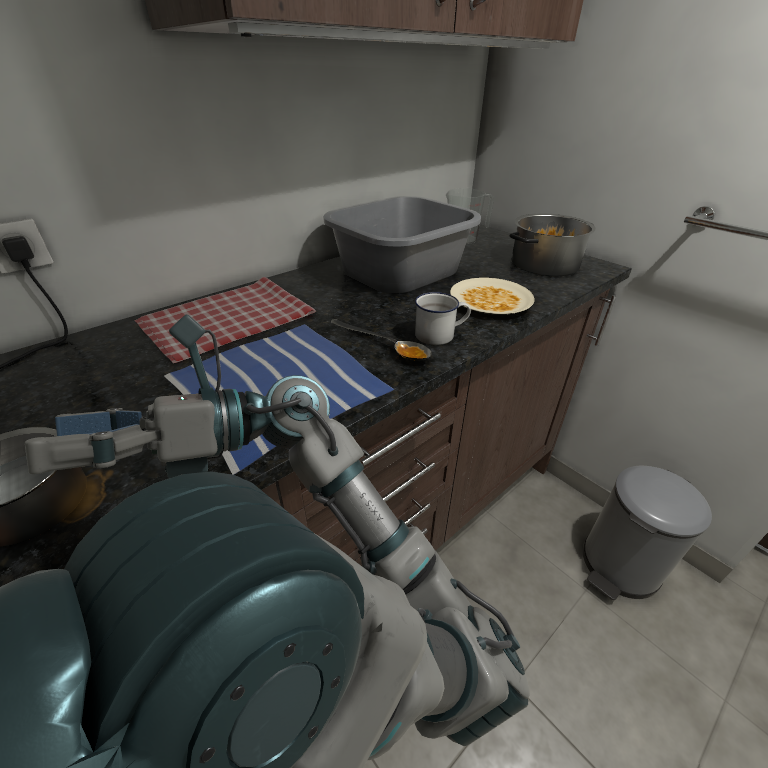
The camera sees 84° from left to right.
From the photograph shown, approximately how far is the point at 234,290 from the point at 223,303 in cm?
6.7

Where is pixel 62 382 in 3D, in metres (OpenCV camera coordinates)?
(-0.581, -0.003, 0.761)

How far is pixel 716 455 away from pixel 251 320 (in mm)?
1375

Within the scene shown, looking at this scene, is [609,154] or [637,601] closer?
[609,154]

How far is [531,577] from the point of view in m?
1.416

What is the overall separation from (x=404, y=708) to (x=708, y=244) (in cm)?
129.5

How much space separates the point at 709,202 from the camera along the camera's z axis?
1.039 meters

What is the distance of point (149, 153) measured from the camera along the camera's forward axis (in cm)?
85.0

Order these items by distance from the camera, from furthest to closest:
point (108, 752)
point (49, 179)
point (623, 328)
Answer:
1. point (623, 328)
2. point (49, 179)
3. point (108, 752)

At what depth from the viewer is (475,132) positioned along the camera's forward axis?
55.75 inches

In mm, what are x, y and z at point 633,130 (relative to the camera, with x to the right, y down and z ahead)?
(651, -661, 1098)

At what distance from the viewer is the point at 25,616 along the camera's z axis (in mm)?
129

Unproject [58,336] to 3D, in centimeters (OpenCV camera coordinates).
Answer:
(-68.9, -10.1, 89.1)

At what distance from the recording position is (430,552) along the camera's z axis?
441 mm

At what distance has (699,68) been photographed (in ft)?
3.147

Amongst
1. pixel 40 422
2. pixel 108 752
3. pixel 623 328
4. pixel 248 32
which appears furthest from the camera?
pixel 623 328

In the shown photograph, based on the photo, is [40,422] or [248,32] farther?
[40,422]

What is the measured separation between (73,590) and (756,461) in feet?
5.120

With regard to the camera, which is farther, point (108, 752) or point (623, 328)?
point (623, 328)

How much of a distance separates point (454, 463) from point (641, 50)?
1114 mm

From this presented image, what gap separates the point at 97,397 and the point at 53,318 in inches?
11.23

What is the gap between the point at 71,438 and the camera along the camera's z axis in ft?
1.051

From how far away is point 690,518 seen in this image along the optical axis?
1.162 m
